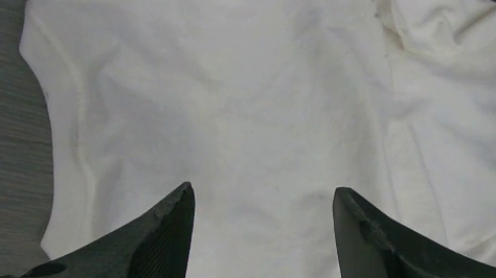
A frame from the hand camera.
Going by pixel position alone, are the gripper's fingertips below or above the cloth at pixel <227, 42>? below
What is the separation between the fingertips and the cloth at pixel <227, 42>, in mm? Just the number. 192
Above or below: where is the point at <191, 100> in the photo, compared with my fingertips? above
